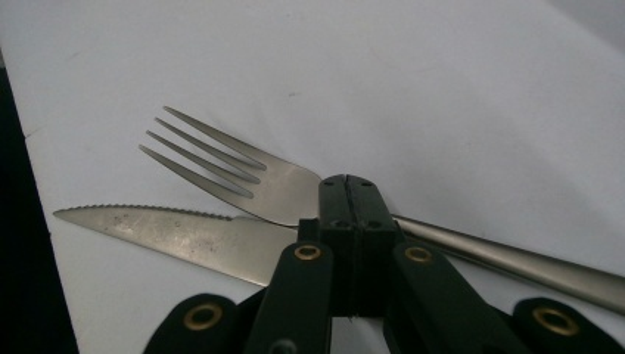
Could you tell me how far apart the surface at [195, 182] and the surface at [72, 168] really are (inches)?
Around 2.1 in, point to point.
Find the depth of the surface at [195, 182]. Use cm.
The camera is 12.1 cm from the surface at [195, 182].
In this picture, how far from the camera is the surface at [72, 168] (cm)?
Maybe 13.0 cm.
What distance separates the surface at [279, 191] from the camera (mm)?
Its depth is about 117 mm.
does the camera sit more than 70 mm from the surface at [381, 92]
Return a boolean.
True
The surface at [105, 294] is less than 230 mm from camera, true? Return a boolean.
True
